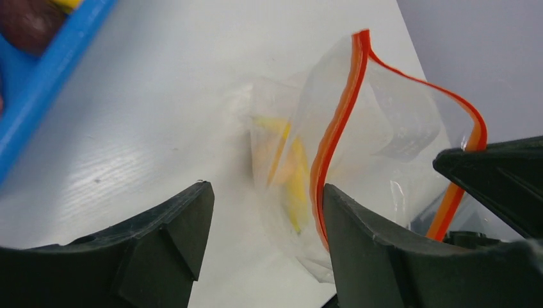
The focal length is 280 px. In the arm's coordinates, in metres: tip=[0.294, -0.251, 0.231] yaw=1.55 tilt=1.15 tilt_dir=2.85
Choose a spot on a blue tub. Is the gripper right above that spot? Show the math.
Blue tub: pixel (34, 77)
Going straight down, the gripper lands at: (181, 199)
Error right in the picture ~ -0.127 m
Error up in the picture ~ 0.075 m
Picture right, in the arm's axes = (cos(yaw), sin(yaw)) = (cos(1.55), sin(1.55)) = (0.021, 1.000)
Picture up, in the arm's axes = (-sin(yaw), cos(yaw)) = (-1.000, 0.021)
Move = error right * picture right + error up * picture up = -0.127 * (0.021, 1.000) + 0.075 * (-1.000, 0.021) = (-0.078, -0.125) m
Target = tip + move = (0.294, -0.251) + (-0.078, -0.125) = (0.216, -0.376) m
Length of the move = sqrt((-0.078)**2 + (-0.125)**2) = 0.147 m
Lined up (within 0.02 m)? 0.147 >= 0.02, so no
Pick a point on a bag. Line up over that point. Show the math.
Bag: pixel (353, 131)
Going straight down, the gripper lands at: (181, 199)
Error right in the picture ~ 0.292 m
Error up in the picture ~ 0.127 m
Picture right, in the arm's axes = (cos(yaw), sin(yaw)) = (cos(1.55), sin(1.55)) = (0.021, 1.000)
Picture up, in the arm's axes = (-sin(yaw), cos(yaw)) = (-1.000, 0.021)
Move = error right * picture right + error up * picture up = 0.292 * (0.021, 1.000) + 0.127 * (-1.000, 0.021) = (-0.121, 0.295) m
Target = tip + move = (0.294, -0.251) + (-0.121, 0.295) = (0.173, 0.044) m
Length of the move = sqrt((-0.121)**2 + 0.295**2) = 0.319 m
Lined up before the move (within 0.02 m)? 0.319 >= 0.02, so no
